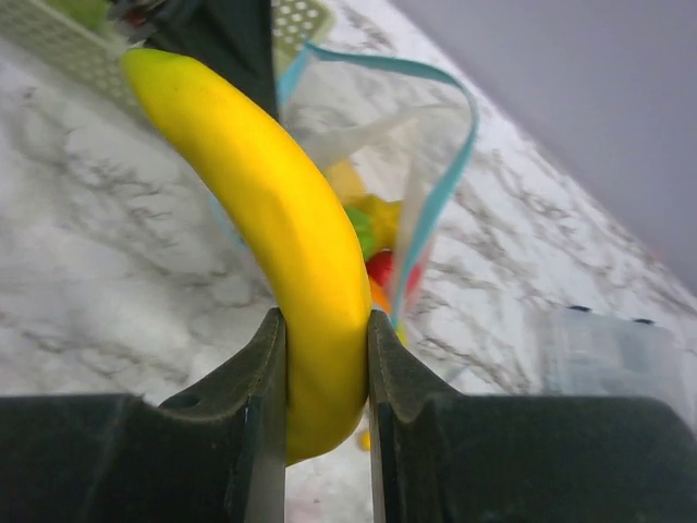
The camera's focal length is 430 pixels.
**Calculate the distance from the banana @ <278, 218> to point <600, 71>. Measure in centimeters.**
approximately 62.3 cm

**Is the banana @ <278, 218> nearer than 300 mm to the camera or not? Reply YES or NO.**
YES

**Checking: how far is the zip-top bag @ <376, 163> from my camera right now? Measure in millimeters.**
approximately 528 mm

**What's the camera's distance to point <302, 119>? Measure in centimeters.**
approximately 50.6 cm

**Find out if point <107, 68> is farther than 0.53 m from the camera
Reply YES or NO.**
NO

